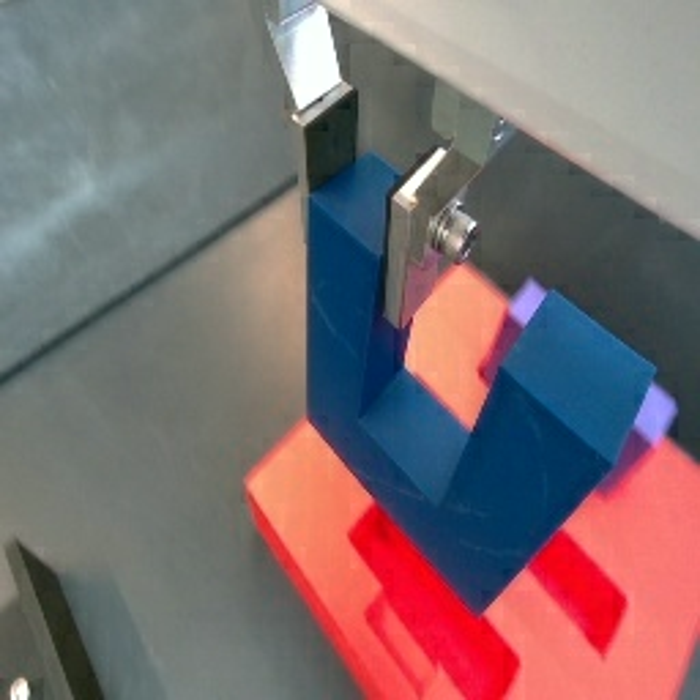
<question>Compute the depth of the spot at (523,441) in camera coordinates.</question>
<answer>11.1 cm</answer>
<question>Could you estimate how far the spot at (509,529) is from the camera?</question>
<answer>12.6 cm</answer>
<question>Guess how far the spot at (269,627) is from the lens.</question>
<answer>28.3 cm</answer>
<question>how far away is the spot at (151,378) from the camera in this shot</question>
<answer>36.8 cm</answer>
<question>Give me the direct distance from the spot at (269,627) to the spot at (523,441).</question>
<answer>23.1 cm</answer>
<question>Do you think the spot at (184,581) or the spot at (627,121) is closer to the camera?</question>
<answer>the spot at (627,121)</answer>
